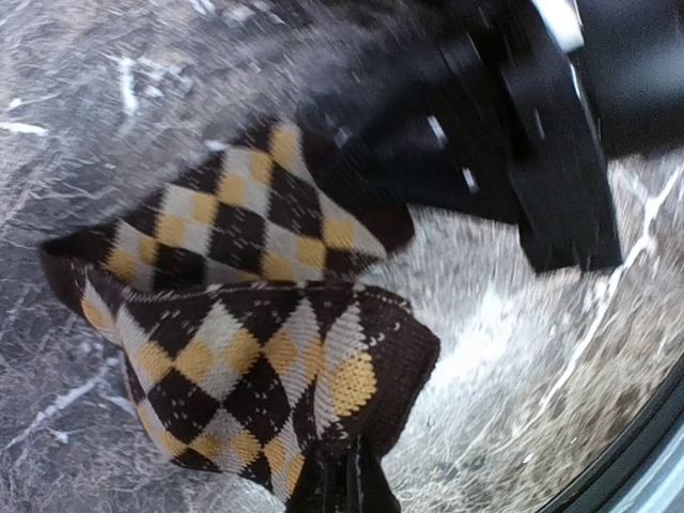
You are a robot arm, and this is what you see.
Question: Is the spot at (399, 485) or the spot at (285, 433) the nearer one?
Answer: the spot at (285, 433)

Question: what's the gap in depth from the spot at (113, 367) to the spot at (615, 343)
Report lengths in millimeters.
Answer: about 30 mm

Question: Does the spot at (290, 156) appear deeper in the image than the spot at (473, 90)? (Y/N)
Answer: Y

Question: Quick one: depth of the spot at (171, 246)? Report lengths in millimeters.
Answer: about 143 mm

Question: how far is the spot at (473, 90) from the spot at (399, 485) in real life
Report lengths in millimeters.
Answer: about 166 mm

